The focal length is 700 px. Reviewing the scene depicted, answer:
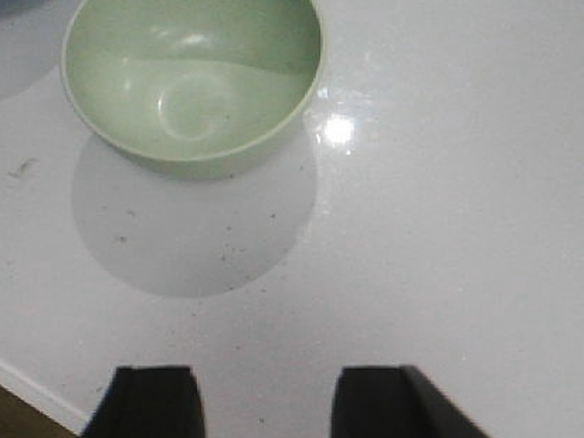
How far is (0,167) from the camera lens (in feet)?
1.274

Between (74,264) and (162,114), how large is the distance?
0.097 metres

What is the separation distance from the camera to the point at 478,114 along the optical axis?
0.405 meters

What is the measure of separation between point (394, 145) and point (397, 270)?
0.246 feet

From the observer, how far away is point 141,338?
0.346m

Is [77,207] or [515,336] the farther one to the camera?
[77,207]

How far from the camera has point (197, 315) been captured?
1.153 feet

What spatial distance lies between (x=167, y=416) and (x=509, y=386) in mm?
273

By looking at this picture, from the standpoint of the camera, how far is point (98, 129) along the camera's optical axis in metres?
0.326

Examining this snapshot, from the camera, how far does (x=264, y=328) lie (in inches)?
13.74

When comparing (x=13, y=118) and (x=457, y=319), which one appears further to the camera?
(x=13, y=118)

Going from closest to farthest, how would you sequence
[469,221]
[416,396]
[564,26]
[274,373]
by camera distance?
[416,396]
[274,373]
[469,221]
[564,26]

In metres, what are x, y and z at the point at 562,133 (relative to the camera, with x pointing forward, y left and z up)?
(0.399, -0.149, 0.047)

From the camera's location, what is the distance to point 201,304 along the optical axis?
0.354m

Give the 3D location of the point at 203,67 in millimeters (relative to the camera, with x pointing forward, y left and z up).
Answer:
(404, 51, 88)

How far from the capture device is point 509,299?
357mm

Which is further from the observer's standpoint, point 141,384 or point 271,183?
point 271,183

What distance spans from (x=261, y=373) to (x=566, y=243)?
0.171 meters

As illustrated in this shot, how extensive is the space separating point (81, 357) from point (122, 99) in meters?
0.141

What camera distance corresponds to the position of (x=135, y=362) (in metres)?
0.341

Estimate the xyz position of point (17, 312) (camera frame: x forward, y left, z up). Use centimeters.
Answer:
(35.1, 14.1, -4.8)

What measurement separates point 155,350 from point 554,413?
0.192 m

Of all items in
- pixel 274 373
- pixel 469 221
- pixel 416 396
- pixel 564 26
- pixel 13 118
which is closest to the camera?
pixel 416 396
